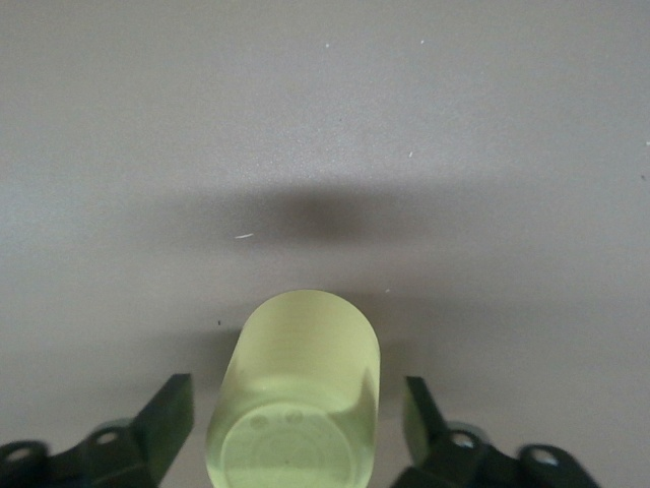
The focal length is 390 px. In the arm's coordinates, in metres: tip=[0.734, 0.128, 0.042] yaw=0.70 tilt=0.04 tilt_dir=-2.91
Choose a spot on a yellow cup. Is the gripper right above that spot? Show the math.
Yellow cup: at (297, 390)
Going straight down, the gripper lands at: (301, 388)
Error right in the image ≈ 0.003 m
Error up in the image ≈ 0.017 m
Image right, in the arm's axes = (cos(yaw), sin(yaw)) = (cos(0.70), sin(0.70)) = (0.765, 0.644)
Image up, in the arm's axes = (-sin(yaw), cos(yaw)) = (-0.644, 0.765)
Move = error right × image right + error up × image up = 0.003 × (0.765, 0.644) + 0.017 × (-0.644, 0.765) = (-0.009, 0.015) m
Target = tip + move = (0.734, 0.128) + (-0.009, 0.015) = (0.725, 0.143) m
Length of the move = √((-0.009)² + 0.015²) = 0.017 m
Lined up (within 0.02 m)? 0.017 < 0.02, so yes
